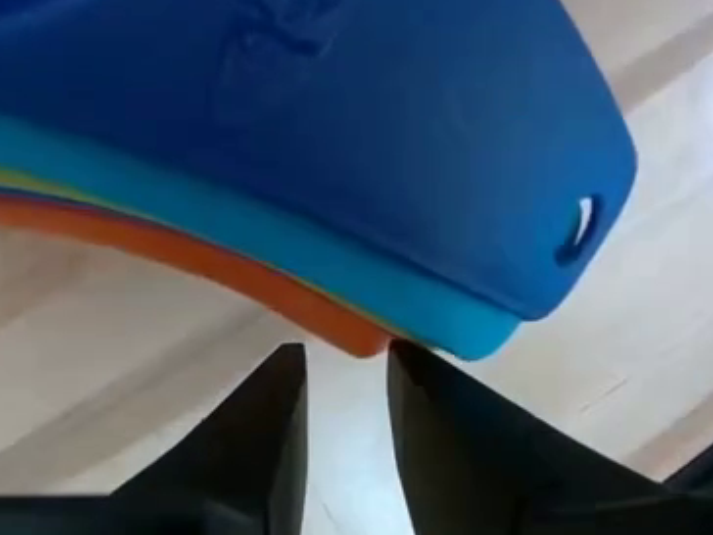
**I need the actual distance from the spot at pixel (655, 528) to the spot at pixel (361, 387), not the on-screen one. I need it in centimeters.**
Around 12.1 cm.

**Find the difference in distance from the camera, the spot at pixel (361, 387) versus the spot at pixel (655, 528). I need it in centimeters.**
Around 11.9 cm.

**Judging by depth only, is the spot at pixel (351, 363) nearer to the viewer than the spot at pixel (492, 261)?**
No.

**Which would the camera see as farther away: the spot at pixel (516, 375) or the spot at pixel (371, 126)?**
The spot at pixel (516, 375).

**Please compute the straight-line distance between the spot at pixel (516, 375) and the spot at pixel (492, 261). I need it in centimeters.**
Around 10.0 cm.

